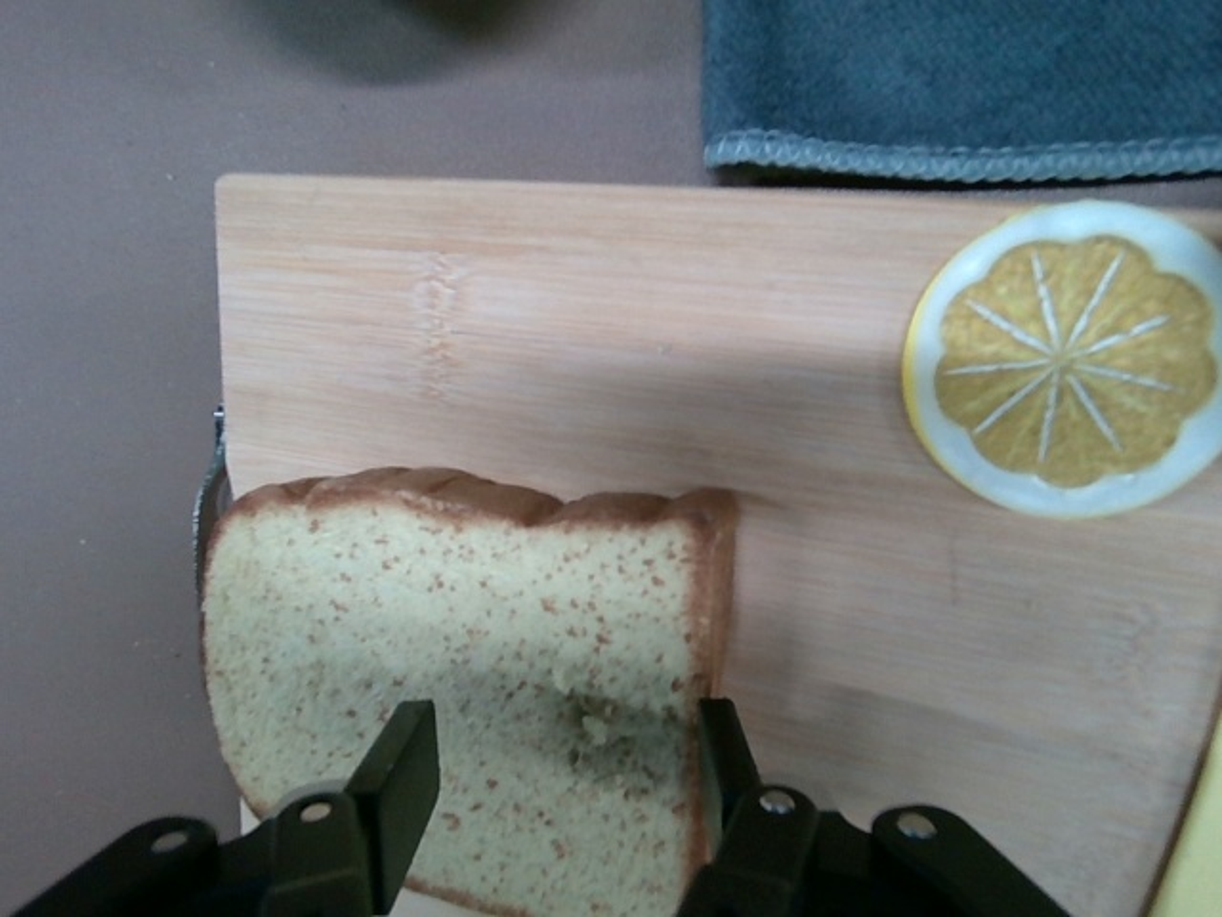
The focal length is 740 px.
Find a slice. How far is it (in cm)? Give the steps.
Position in the image: (1062, 354)
Endpoints: (1062, 205), (1062, 514)
Size in pixels = 514 − 205 = 309 px
Actual size ≈ 5.8 cm
Depth = focal length × actual size ÷ size in pixels = 740 × 5.8 ÷ 309 = 13.9 cm
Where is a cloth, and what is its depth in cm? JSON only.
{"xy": [940, 90], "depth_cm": 14.5}
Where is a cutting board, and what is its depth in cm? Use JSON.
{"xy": [940, 648], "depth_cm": 15.7}
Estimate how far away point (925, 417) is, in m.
0.147
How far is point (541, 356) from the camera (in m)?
0.174
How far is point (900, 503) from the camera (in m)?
0.154
